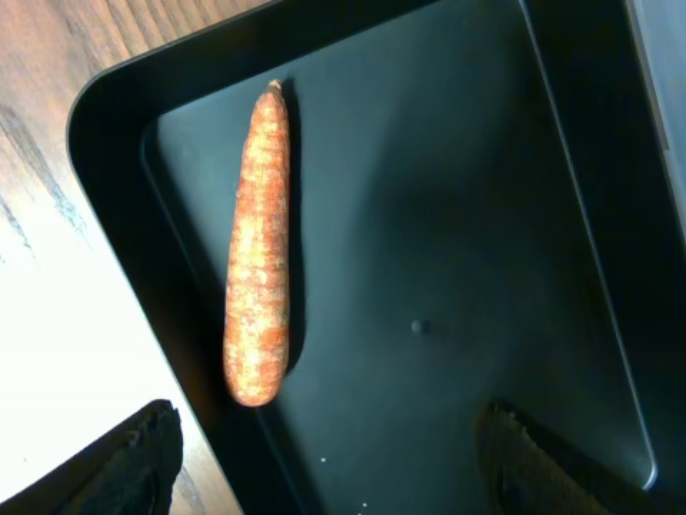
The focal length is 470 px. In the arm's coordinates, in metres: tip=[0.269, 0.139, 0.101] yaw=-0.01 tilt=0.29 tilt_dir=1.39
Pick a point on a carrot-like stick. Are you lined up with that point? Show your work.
Carrot-like stick: pixel (255, 345)
Going straight down, the gripper lands at: (308, 292)
Error right in the image ≈ -0.021 m
Error up in the image ≈ -0.015 m
Image right, in the arm's axes = (cos(yaw), sin(yaw)) = (cos(-0.01), sin(-0.01)) = (1.000, -0.010)
Image up, in the arm's axes = (-sin(yaw), cos(yaw)) = (0.010, 1.000)
Move = error right × image right + error up × image up = -0.021 × (1.000, -0.010) + (-0.015) × (0.010, 1.000) = (-0.021, -0.015) m
Target = tip + move = (0.269, 0.139) + (-0.021, -0.015) = (0.248, 0.124) m
Distance to move = √((-0.021)² + (-0.015)²) = 0.026 m
Lined up (within 0.02 m)? 0.026 ≥ 0.02, so no
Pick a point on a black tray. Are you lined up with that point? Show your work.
Black tray: pixel (442, 241)
Going straight down, the gripper lands at: (308, 292)
Error right in the image ≈ 0.058 m
Error up in the image ≈ 0.024 m
Image right, in the arm's axes = (cos(yaw), sin(yaw)) = (cos(-0.01), sin(-0.01)) = (1.000, -0.010)
Image up, in the arm's axes = (-sin(yaw), cos(yaw)) = (0.010, 1.000)
Move = error right × image right + error up × image up = 0.058 × (1.000, -0.010) + 0.024 × (0.010, 1.000) = (0.058, 0.023) m
Target = tip + move = (0.269, 0.139) + (0.058, 0.023) = (0.327, 0.162) m
Distance to move = √(0.058² + 0.023²) = 0.062 m
Lined up (within 0.02 m)? 0.062 ≥ 0.02, so no
